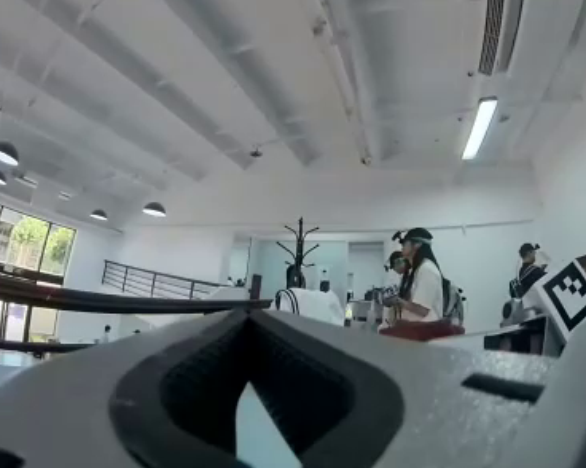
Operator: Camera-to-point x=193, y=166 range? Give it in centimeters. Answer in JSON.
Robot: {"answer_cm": 539}
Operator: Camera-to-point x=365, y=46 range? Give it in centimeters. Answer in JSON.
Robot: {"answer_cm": 222}
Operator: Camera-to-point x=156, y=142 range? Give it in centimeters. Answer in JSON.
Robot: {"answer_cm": 434}
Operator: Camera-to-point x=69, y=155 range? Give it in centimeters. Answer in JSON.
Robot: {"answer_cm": 389}
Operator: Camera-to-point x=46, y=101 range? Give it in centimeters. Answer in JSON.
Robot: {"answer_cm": 247}
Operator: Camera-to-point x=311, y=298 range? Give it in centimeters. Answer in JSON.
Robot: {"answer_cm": 109}
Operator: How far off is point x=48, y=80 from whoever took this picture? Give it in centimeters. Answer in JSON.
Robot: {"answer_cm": 214}
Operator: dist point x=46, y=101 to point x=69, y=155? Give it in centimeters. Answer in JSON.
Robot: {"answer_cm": 173}
